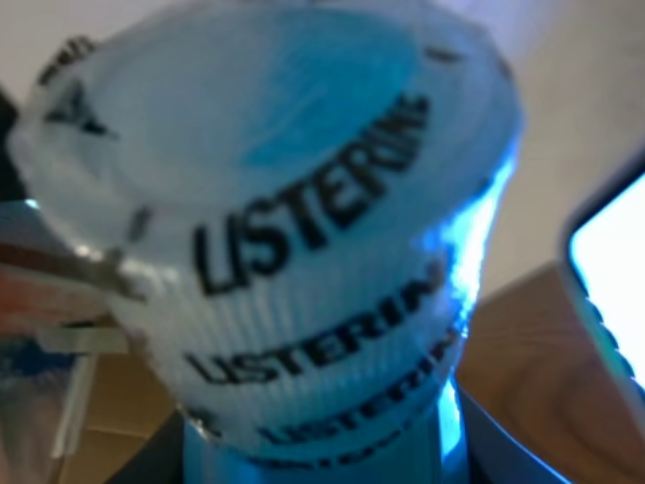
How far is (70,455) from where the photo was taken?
0.791 m

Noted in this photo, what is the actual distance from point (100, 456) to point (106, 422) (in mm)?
58

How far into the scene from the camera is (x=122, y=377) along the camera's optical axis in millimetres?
841

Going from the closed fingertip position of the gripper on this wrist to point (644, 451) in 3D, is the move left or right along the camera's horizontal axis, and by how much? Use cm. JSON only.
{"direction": "right", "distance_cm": 16.1}

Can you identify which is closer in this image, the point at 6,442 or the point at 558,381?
the point at 558,381

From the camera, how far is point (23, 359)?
84.5 centimetres

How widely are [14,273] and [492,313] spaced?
37.09 inches

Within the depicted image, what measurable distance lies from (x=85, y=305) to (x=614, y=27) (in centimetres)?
94.7

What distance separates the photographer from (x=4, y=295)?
2.891 ft

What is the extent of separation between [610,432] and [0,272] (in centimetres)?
106.3

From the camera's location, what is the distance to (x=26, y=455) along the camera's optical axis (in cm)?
79.0

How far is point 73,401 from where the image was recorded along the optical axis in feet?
2.697

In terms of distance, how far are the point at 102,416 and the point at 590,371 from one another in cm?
83.9

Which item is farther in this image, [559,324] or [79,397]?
[79,397]

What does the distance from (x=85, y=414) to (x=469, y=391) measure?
0.729m

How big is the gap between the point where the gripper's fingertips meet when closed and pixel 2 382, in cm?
99.4

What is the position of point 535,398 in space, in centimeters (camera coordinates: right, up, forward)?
(15.4, -11.4, 31.9)

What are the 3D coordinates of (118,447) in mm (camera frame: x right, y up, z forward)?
(-380, -382, 798)

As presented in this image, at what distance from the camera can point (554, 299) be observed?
12.40 inches

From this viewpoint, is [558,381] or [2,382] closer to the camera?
[558,381]

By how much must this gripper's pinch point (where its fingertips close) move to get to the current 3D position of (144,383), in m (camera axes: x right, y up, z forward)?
(-0.345, -0.242, 0.745)

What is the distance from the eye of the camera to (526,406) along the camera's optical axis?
1.084 ft

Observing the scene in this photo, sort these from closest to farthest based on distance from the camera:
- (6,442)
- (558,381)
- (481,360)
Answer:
(558,381) → (481,360) → (6,442)

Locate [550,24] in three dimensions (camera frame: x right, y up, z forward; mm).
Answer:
(130, 124, 250)

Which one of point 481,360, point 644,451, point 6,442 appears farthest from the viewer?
point 6,442

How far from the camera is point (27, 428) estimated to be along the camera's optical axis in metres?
0.805
